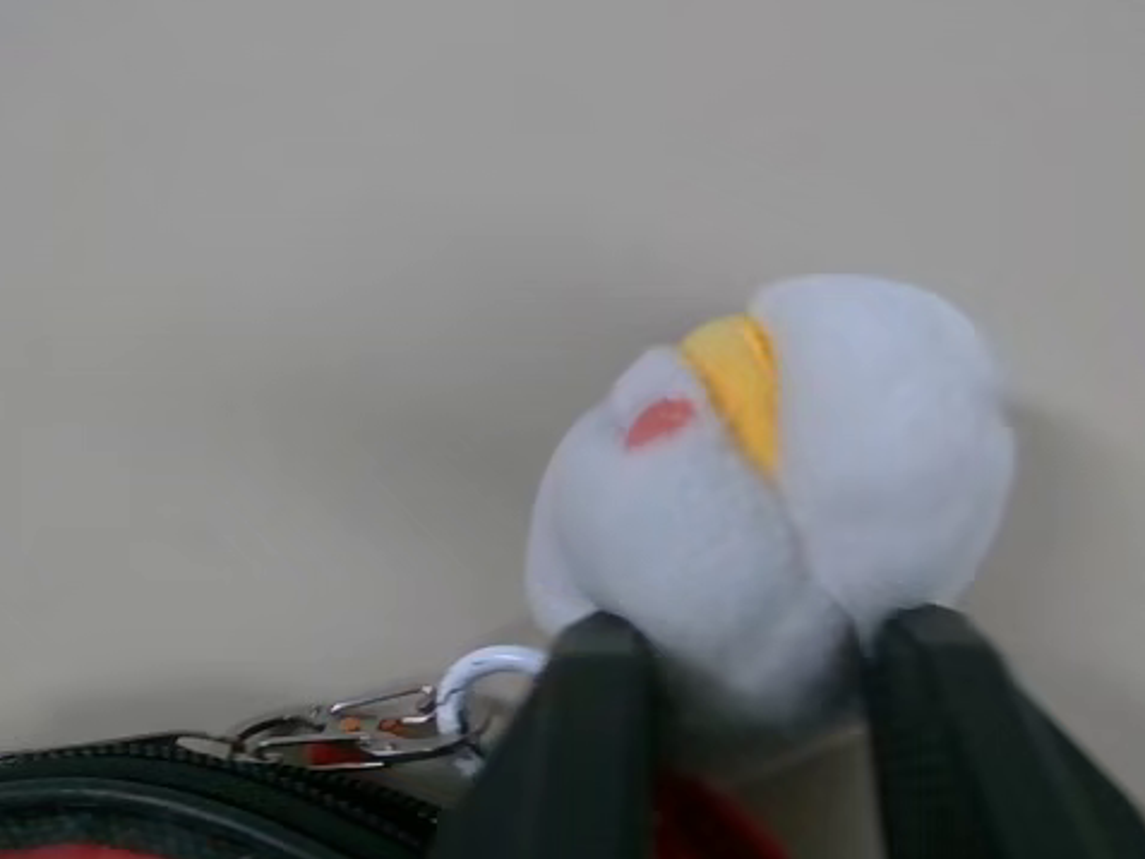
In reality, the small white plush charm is 0.045m wide.
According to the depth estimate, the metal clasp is 0.116m from the camera.
